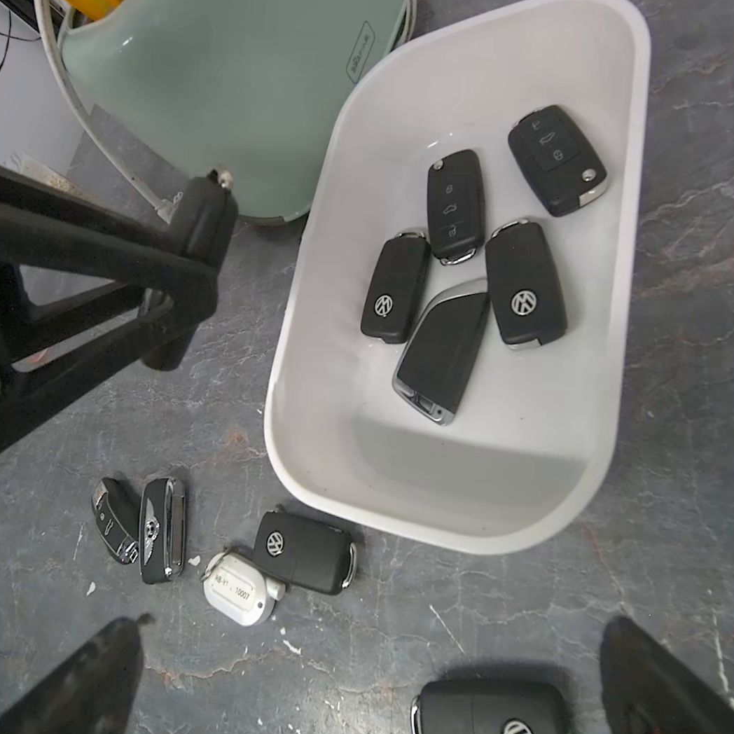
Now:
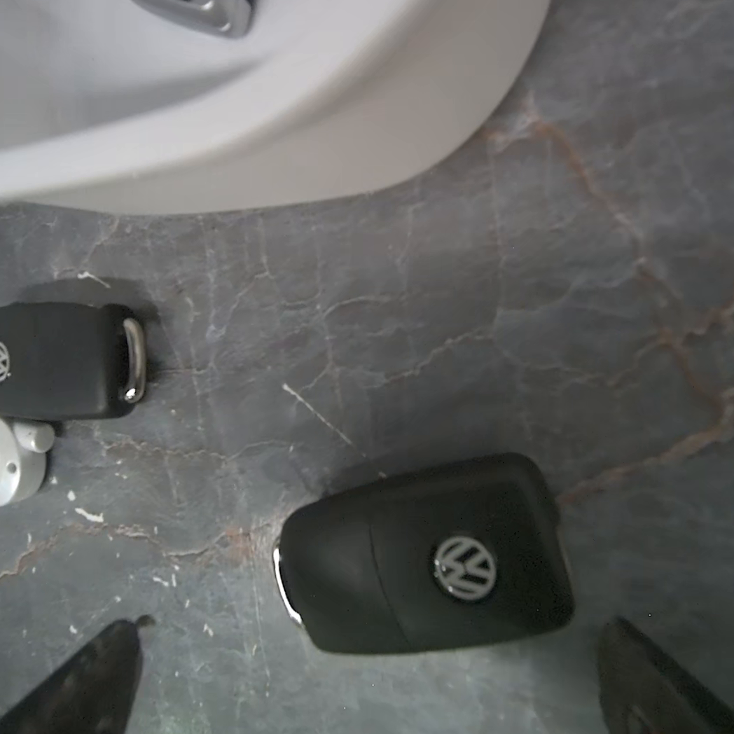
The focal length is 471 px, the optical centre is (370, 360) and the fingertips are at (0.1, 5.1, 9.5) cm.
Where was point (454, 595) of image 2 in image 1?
out of view
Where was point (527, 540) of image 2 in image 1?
out of view
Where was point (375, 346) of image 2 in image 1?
[485, 601]
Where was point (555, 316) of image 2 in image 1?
[579, 616]
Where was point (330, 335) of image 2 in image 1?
[461, 587]
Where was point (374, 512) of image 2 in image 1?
[475, 696]
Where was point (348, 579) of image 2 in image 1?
[456, 730]
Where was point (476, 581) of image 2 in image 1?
out of view
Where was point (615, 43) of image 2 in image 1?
[616, 497]
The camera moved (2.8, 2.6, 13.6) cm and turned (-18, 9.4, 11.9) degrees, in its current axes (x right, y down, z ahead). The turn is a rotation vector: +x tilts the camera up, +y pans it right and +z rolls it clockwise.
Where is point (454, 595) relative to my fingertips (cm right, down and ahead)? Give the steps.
Match in image 1: out of view, so can't triangulate
Depth by eye ≈ 9.4 cm
Right of the camera ≈ 1.7 cm
Down from the camera ≈ 4.4 cm
From the fingertips = (right, down, depth) - fingertips = (1.7, 4.4, 9.4) - (0.1, 5.1, 9.5) = (1.6, -0.7, -0.1) cm
Is that point where the fingertips would close? yes
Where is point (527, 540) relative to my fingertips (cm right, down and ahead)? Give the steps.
Match in image 1: out of view, so can't triangulate
Depth by eye ≈ 8.9 cm
Right of the camera ≈ 3.0 cm
Down from the camera ≈ 3.2 cm
From the fingertips = (right, down, depth) - fingertips = (3.0, 3.2, 8.9) - (0.1, 5.1, 9.5) = (2.9, -1.9, -0.6) cm
Is that point where the fingertips would close? no
